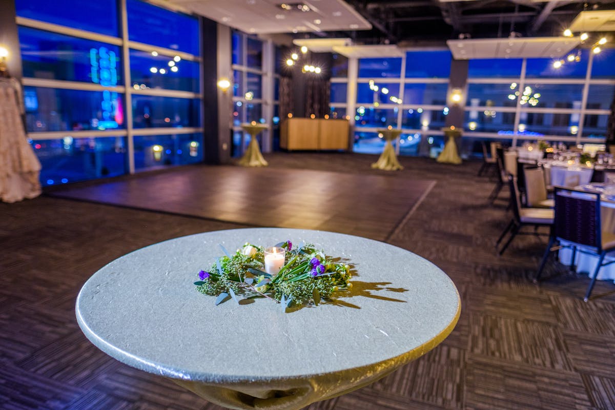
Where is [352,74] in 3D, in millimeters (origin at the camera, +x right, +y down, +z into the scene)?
(1540, -4479, 14312)

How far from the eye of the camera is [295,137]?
1354 centimetres

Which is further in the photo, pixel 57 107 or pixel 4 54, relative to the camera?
pixel 57 107

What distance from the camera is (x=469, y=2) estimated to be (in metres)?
9.71

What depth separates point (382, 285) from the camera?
1396 millimetres

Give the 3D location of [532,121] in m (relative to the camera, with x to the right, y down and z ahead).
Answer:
(6.95, -2.58, 12.85)

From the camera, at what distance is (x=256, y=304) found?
1238 millimetres

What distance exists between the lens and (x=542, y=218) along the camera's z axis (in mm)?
3832

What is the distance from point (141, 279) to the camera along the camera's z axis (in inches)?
55.5

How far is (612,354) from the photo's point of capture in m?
2.39

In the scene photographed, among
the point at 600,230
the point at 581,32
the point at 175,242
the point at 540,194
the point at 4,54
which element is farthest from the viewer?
the point at 581,32

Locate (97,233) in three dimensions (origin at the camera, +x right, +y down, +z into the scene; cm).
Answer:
(-221, 30, 439)

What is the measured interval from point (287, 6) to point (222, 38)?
3.16 meters

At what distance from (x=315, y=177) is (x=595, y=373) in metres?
6.67

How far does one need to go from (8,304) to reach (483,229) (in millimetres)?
4731

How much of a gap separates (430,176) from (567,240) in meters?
6.31

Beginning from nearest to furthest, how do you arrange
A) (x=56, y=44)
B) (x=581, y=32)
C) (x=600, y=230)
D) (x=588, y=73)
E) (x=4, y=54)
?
(x=600, y=230), (x=4, y=54), (x=56, y=44), (x=581, y=32), (x=588, y=73)

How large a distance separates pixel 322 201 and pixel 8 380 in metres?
4.66

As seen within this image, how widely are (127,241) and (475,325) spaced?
326 centimetres

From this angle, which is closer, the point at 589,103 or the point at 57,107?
the point at 57,107

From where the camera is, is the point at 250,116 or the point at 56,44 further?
the point at 250,116

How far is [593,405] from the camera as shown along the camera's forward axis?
1966 millimetres

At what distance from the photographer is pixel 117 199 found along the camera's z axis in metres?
6.03
